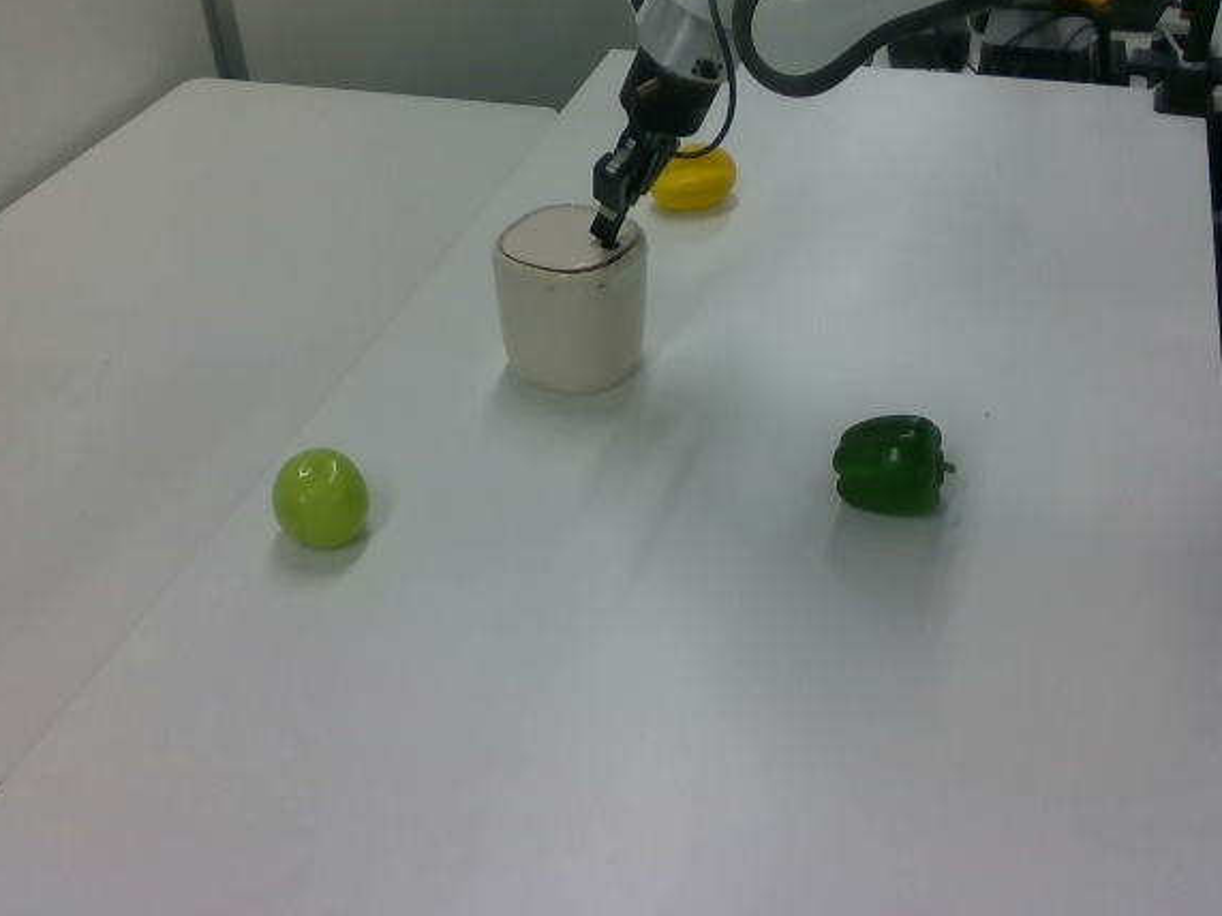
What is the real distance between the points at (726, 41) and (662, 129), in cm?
9.0
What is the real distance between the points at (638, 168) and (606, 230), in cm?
7.3
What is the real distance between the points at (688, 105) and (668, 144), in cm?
6.4
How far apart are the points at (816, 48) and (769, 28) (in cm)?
3.5
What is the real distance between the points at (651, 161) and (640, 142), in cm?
2.9
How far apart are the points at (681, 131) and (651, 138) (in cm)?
2.7
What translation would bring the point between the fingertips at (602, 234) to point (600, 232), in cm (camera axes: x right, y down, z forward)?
-0.3, 0.0, -1.5
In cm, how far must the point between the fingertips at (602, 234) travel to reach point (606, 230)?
2.1
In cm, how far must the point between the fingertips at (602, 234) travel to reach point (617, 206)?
6.3
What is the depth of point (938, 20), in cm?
87.6
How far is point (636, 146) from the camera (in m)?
1.084
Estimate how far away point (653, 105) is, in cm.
106.5
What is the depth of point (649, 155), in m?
1.105
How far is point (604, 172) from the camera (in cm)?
108.6
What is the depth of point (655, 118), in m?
1.070
